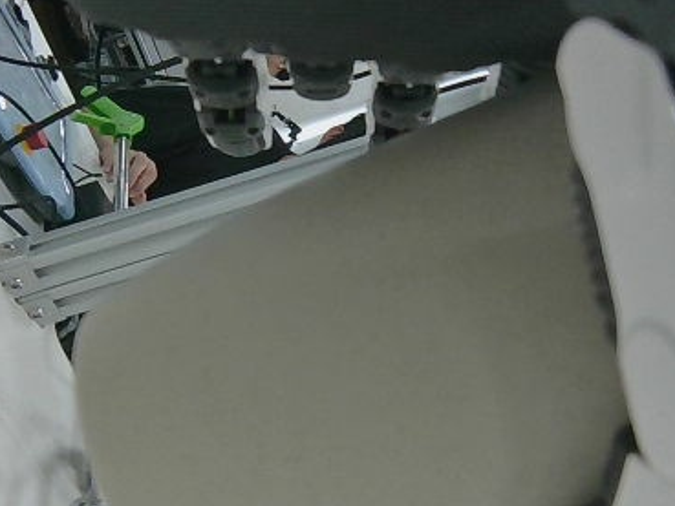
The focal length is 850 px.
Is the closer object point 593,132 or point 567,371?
point 593,132

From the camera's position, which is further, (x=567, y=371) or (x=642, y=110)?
(x=567, y=371)

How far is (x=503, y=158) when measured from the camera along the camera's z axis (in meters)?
0.110

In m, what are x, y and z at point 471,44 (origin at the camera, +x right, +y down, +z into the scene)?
(0.015, -0.023, 0.093)

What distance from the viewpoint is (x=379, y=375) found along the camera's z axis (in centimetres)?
11.0

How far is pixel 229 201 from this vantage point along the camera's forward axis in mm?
605

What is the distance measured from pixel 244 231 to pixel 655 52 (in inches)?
2.73

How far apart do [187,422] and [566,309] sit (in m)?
0.055

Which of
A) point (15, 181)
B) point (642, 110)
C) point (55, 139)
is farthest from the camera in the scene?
point (55, 139)

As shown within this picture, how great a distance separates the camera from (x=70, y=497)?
0.617 metres

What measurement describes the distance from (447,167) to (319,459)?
0.043 meters

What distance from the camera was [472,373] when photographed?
10.6 centimetres

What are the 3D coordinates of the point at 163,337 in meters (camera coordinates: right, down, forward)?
(-0.026, 0.012, 0.124)

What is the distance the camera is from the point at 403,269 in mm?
109

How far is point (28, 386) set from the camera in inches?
23.70

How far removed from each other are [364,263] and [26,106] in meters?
0.893

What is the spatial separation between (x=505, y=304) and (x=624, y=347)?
0.023 m

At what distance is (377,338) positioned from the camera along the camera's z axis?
11.0cm

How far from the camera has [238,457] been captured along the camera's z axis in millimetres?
118

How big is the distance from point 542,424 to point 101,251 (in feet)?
1.776

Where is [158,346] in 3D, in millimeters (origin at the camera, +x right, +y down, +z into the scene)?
(-26, 14, 124)

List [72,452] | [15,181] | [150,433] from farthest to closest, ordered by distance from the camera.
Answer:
1. [15,181]
2. [72,452]
3. [150,433]
